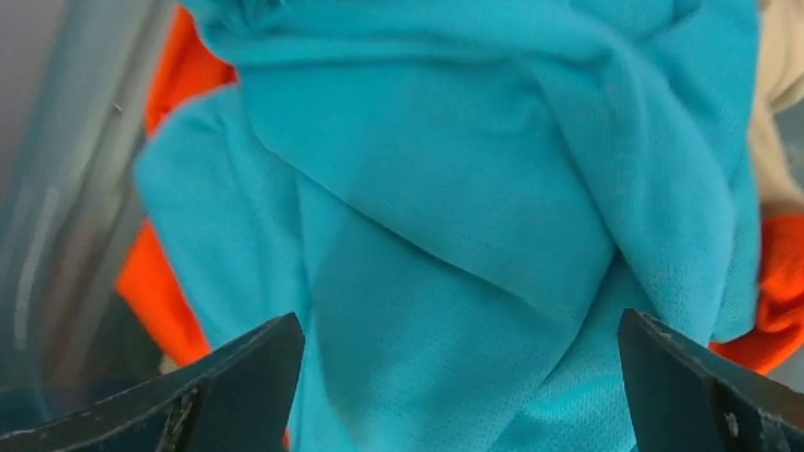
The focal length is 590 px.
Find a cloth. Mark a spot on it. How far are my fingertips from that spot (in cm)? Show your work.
Where the fingertips would meet: at (458, 327), depth ≈ 14.9 cm
Cloth: at (472, 150), depth ≈ 15.3 cm
Ahead = object depth - fingertip depth = 15.3 - 14.9 = 0.4 cm
Right of the fingertips ≈ 0.4 cm
Down from the fingertips ≈ -4.6 cm
Distance = √(ahead² + right² + down²) = √(0.4² + 0.4² + (-4.6)²) = 4.6 cm
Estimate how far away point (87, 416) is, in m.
0.085
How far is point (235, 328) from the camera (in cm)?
19.0
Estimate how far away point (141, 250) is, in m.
0.202
